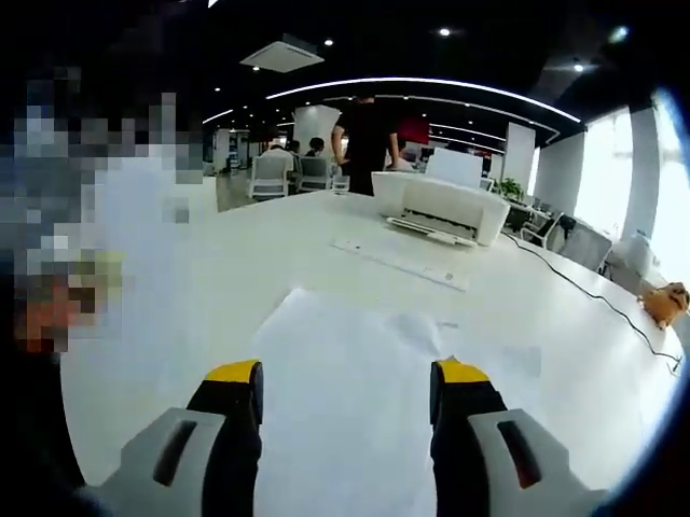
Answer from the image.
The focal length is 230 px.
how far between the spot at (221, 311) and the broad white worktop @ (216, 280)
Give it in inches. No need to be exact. Around 3 in.
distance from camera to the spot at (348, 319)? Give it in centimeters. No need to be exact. 28 cm.
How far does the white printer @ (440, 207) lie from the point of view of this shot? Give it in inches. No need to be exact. 25 in, roughly.
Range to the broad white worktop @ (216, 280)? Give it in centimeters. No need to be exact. 32 cm.
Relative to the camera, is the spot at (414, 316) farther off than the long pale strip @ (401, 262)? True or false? False.
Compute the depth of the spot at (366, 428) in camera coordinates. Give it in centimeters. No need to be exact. 15 cm from the camera.
